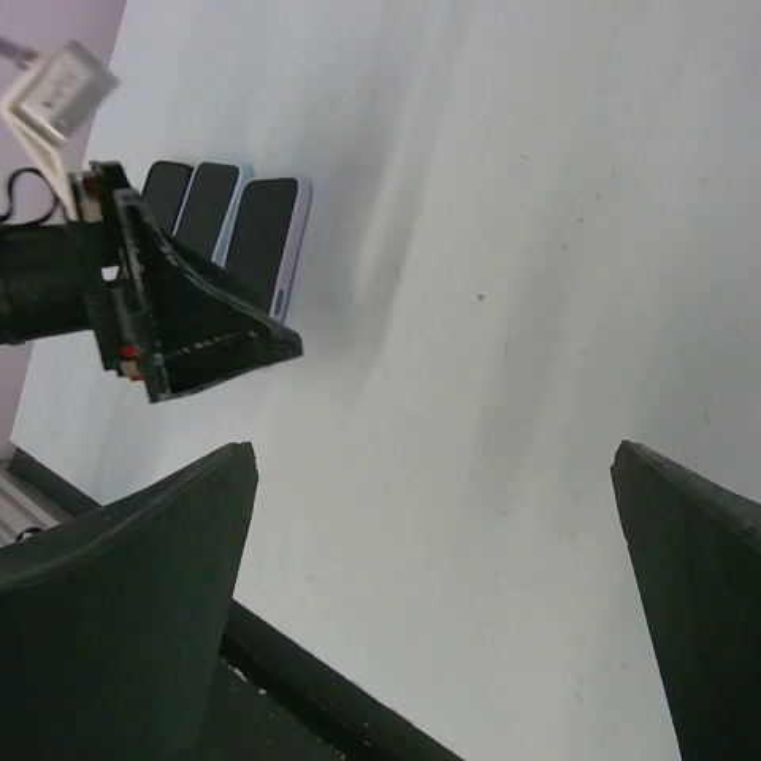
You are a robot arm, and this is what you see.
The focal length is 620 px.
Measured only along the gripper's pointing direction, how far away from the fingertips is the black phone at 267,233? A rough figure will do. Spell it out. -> thirty-one centimetres
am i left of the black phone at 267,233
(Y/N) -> N
